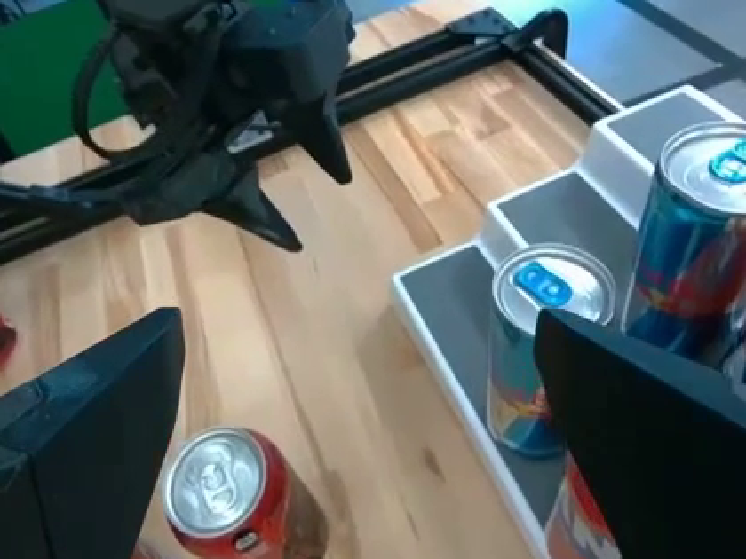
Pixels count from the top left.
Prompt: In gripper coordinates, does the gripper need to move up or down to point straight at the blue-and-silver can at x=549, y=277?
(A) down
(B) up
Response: (A) down

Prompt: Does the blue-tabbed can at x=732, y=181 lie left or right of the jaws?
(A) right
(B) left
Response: (A) right

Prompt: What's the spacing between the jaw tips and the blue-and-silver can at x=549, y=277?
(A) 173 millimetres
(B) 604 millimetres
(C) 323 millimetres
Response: (A) 173 millimetres

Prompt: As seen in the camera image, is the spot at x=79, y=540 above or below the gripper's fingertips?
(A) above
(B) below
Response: (B) below

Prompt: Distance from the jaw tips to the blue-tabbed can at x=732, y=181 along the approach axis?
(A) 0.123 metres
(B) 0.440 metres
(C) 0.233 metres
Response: (A) 0.123 metres

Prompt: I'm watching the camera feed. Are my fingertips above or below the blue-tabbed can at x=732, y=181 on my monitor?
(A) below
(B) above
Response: (A) below

